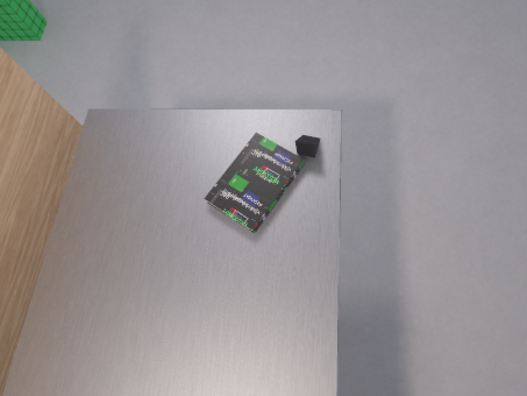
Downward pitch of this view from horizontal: 67 degrees
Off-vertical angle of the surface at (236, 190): 90 degrees
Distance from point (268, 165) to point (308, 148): 4 inches
